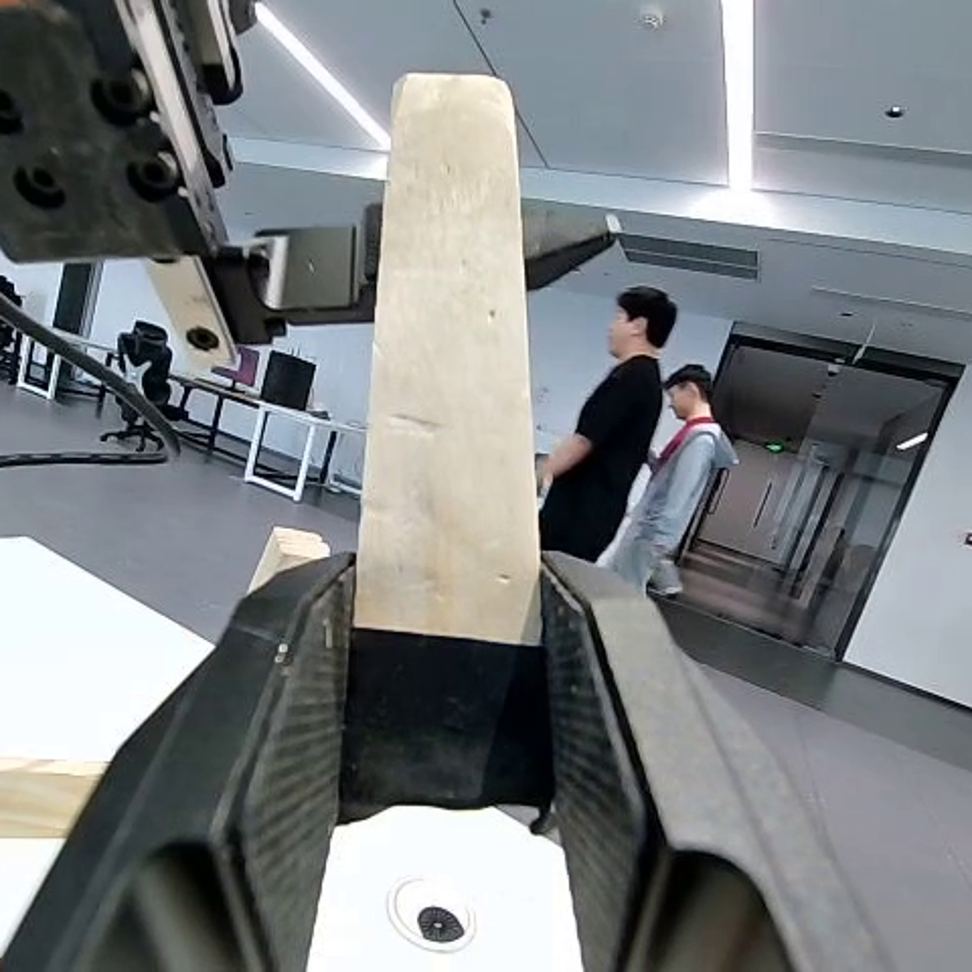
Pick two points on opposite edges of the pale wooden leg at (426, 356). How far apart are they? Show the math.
Real span ~ 2.6 cm
Opposite edges: (372, 354), (526, 361)
Span in pixels = sqrt((526 - 372)**2 + (361 - 354)**2) = 154 px
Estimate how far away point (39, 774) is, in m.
0.230
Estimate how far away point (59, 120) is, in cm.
9.3
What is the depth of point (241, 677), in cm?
6.3
